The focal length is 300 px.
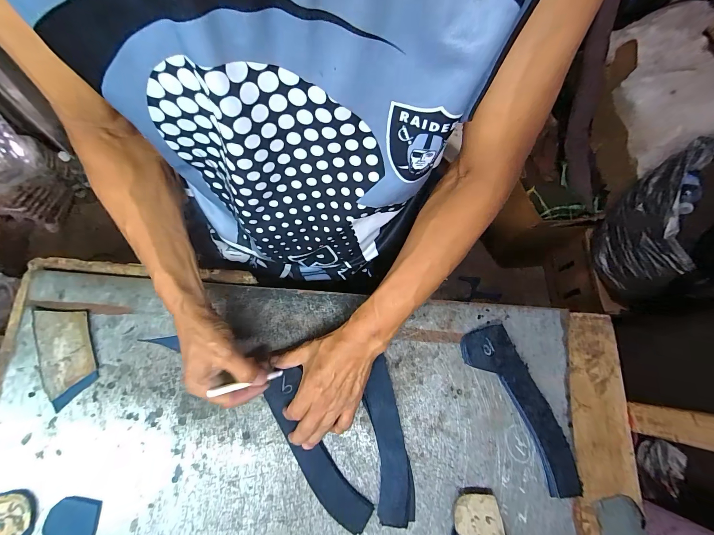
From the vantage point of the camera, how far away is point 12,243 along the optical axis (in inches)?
53.29

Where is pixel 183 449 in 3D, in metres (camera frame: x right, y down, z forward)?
(-0.225, 0.235, 0.394)

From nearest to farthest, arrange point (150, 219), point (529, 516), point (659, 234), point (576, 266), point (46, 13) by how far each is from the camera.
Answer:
1. point (46, 13)
2. point (150, 219)
3. point (529, 516)
4. point (659, 234)
5. point (576, 266)

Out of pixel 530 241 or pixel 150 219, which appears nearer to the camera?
pixel 150 219

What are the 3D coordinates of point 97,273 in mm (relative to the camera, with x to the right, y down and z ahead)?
(-375, 8, 439)

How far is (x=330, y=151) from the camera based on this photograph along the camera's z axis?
0.250 m

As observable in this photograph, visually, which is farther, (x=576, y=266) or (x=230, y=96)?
(x=576, y=266)

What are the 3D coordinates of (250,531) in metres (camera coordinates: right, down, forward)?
(-0.130, 0.324, 0.373)

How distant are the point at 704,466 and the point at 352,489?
114.2cm

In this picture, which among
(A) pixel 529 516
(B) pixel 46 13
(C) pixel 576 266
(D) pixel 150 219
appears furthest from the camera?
(C) pixel 576 266

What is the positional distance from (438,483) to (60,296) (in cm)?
56.6

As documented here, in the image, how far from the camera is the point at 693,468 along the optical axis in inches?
35.21

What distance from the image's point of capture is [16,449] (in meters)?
0.380

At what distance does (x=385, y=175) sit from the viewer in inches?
10.17

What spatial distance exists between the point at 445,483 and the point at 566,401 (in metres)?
0.199

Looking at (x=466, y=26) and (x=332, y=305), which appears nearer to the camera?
(x=466, y=26)

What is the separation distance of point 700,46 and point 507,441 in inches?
64.33

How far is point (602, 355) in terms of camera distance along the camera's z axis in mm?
445

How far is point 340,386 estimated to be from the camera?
353 mm

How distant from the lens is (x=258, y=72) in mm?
189

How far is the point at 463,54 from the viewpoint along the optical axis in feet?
0.559

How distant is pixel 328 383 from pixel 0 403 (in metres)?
0.431

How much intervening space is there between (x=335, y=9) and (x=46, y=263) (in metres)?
0.529
